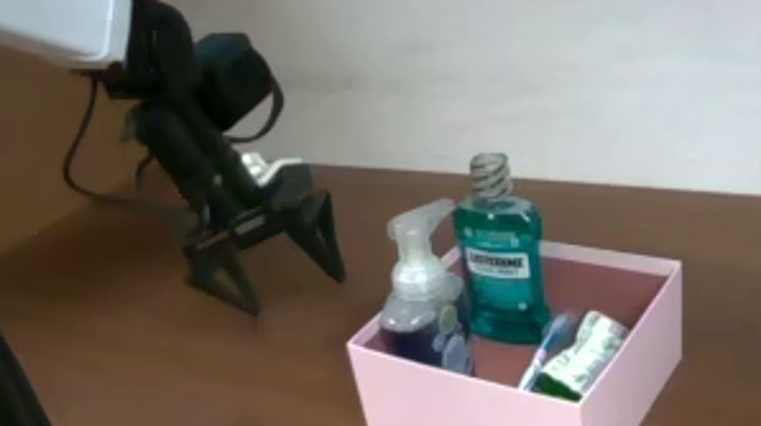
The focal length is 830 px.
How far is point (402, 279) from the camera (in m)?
0.636
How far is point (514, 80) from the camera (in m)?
1.001
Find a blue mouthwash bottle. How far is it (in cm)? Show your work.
Pixel: (499, 220)
Endpoints: (463, 253), (540, 245)
Apparent size = √((540 - 463)² + (253 - 245)²) = 77 px
Real size ≈ 6.5 cm
Depth = focal length × real size / apparent size = 830 × 6.5 / 77 = 70.1 cm
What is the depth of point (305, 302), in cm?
88.0
